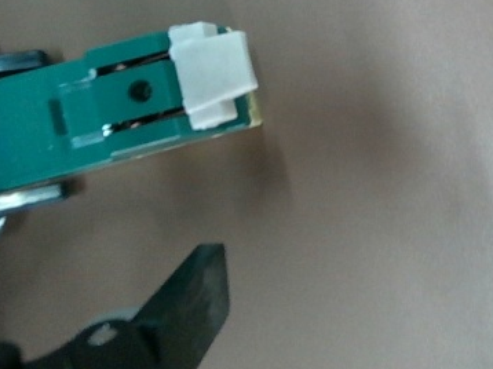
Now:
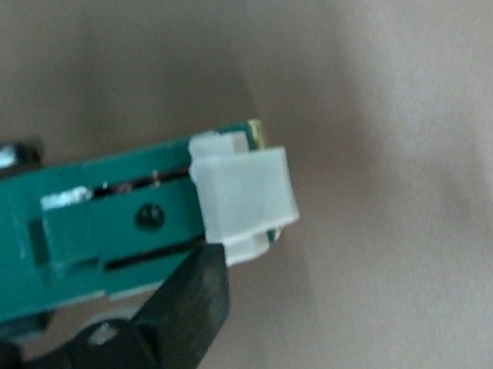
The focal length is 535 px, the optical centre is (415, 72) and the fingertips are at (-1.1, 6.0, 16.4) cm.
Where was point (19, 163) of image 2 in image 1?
[43, 64]
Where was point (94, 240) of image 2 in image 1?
[99, 112]
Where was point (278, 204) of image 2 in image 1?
[239, 75]
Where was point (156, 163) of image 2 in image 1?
[144, 47]
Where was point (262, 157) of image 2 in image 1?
[226, 38]
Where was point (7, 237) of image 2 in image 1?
[33, 114]
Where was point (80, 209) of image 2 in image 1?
[87, 87]
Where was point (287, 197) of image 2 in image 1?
[247, 70]
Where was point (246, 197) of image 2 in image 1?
[213, 70]
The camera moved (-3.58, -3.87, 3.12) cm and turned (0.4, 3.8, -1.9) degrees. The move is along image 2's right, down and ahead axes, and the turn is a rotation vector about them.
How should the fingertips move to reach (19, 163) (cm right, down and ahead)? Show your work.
In image 1: (43, 64)
Lens distortion: small
Without the rotation = (43, 64) rotated by (-0.4, -3.8, 1.9) degrees = (-12, 54)
Shift in y = 54 - 163 = -109 px
Pixels from centre = 54 - 72 = -18 px
Depth = (focal length * move down - pixels from centre * move ahead) / shift = (535 * (-3.87) - (-18) * 3.12) / (-109) = (-2070.45 - (-56.16)) / (-109) = -2014.29 / (-109) = 18.5 cm
Right of the camera: about -13.9 cm
Down from the camera: about 3.2 cm
Offset = (right, down, depth) - fingertips = (-13.9, 3.2, 18.5) - (-1.1, 6.0, 16.4) = (-12.8, -2.8, 2.1) cm
Would the fingertips close on that exact spot? no
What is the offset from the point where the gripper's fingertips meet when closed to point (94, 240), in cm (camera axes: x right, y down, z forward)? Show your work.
In image 1: (99, 112)
Lens distortion: small
Without the rotation = (99, 112) rotated by (-0.4, -3.8, 1.9) degrees = (48, 106)
Shift in y = 106 - 240 = -134 px
Pixels from centre = 106 - 72 = 34 px
Depth = (focal length * move down - pixels from centre * move ahead) / shift = (535 * (-3.87) - 34 * 3.12) / (-134) = (-2070.45 - 106.08) / (-134) = -2176.53 / (-134) = 16.2 cm
Right of the camera = (x - centre x) * depth / focal length = (94 - 415) * 16.2 / 535 = -9.7 cm
Down from the camera = (y - centre y) * depth / focal length = (240 - 72) * 16.2 / 535 = 5.1 cm
Offset = (right, down, depth) - fingertips = (-9.7, 5.1, 16.2) - (-1.1, 6.0, 16.4) = (-8.6, -0.9, -0.2) cm
Would the fingertips close on that exact spot? no
